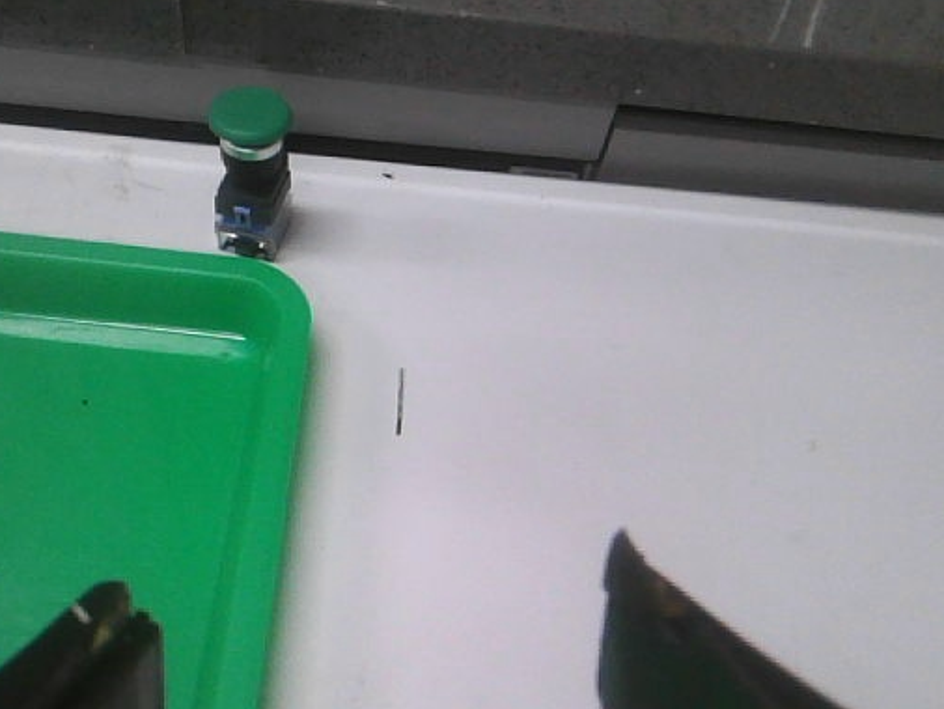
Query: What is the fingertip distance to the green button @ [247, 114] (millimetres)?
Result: 343 mm.
